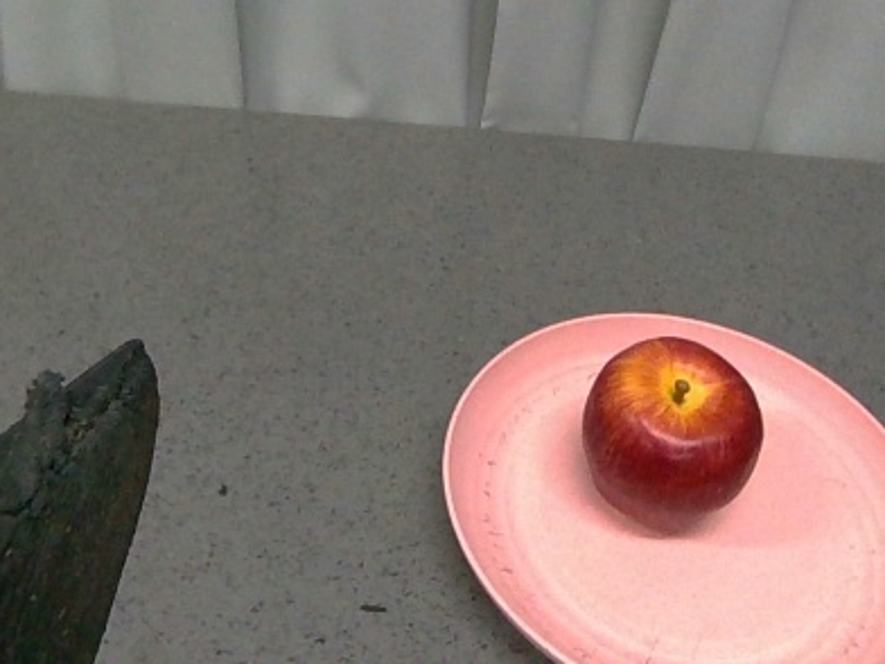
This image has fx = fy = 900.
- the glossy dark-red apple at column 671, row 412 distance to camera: 388 mm
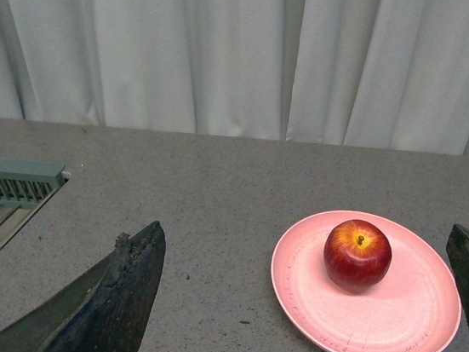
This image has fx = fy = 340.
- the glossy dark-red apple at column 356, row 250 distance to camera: 386 mm
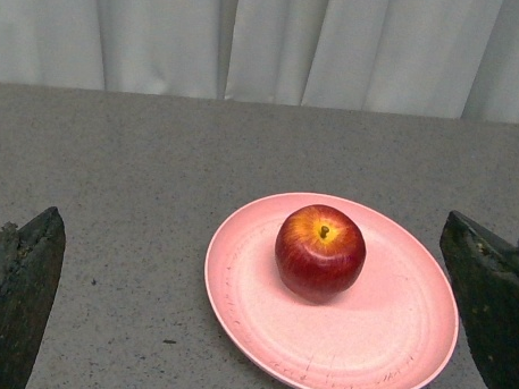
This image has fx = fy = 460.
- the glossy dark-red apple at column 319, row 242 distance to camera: 388 mm
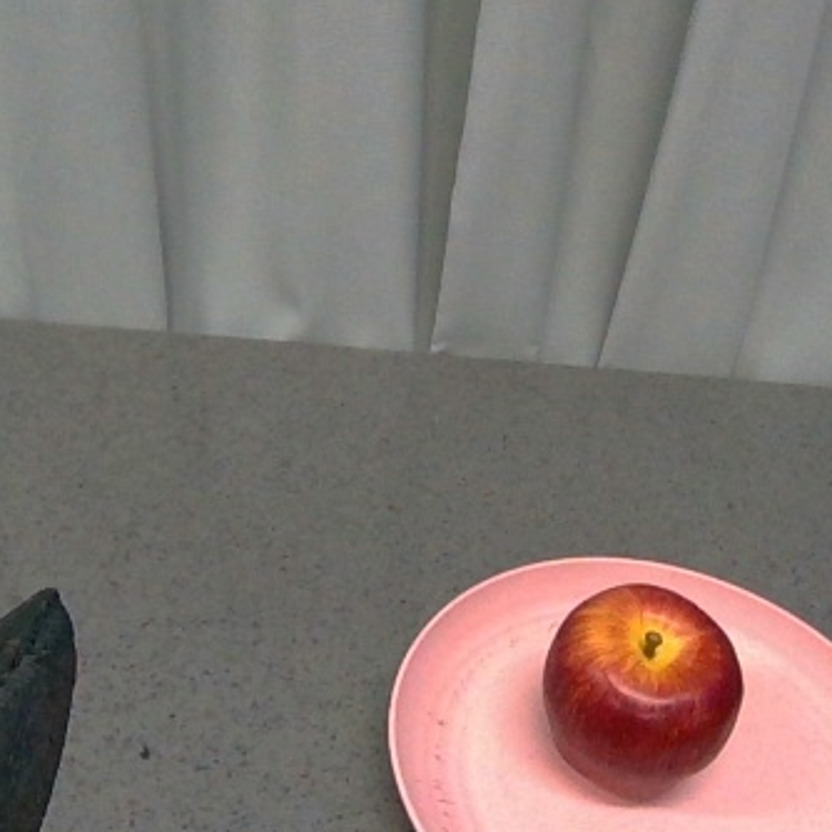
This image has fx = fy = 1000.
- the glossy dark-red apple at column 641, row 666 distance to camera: 388 mm
